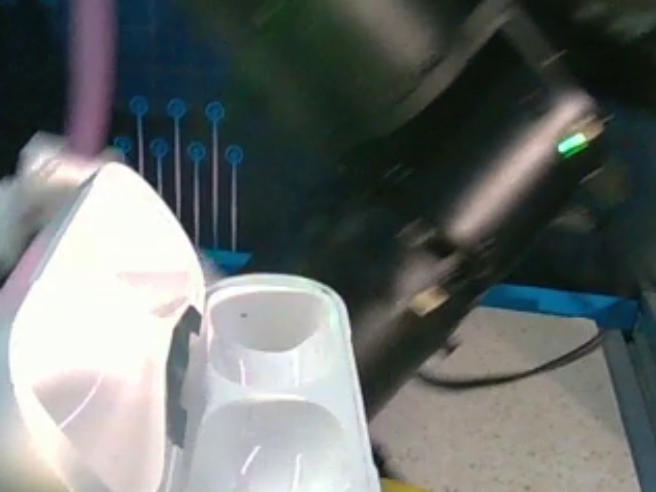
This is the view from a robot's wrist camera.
> Looking at this photo, would you say the spot at 219,119 is nearer to the camera than the spot at 32,206? Answer yes or no.
No.
> Is the gap between the camera and the spot at 474,374 smaller than 300 mm? Answer yes or no.
No.
> Guess how far the spot at 246,187 is from the lens. (in mm)
747
> Is the spot at 179,94 nearer to the point the photo was taken from than the spot at 576,92? Answer yes or no.
No.
> Is the spot at 609,356 less than 400 mm out from the lens? Answer yes or no.
No.
> distance the spot at 609,356 and the spot at 219,119
(in mm)
382
> How far does the spot at 246,187 sit from the spot at 179,94, in mm?
104
